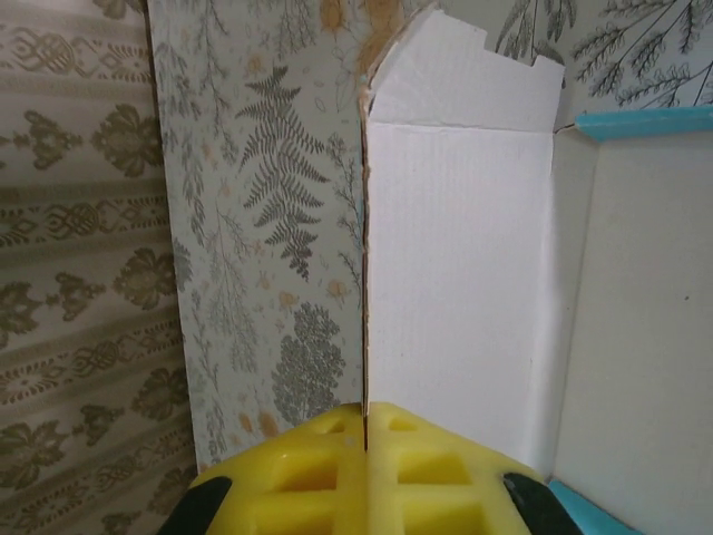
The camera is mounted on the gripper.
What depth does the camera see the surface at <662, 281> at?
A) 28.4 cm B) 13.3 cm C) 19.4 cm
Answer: C) 19.4 cm
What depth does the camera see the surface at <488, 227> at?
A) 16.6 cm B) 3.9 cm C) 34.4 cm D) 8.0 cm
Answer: A) 16.6 cm
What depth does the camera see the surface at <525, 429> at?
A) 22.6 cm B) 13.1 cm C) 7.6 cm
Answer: A) 22.6 cm
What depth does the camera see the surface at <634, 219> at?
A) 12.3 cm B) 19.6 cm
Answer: B) 19.6 cm
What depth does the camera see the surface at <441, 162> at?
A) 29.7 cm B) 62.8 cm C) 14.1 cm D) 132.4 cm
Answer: C) 14.1 cm
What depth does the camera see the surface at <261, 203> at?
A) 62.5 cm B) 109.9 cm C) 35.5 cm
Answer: C) 35.5 cm
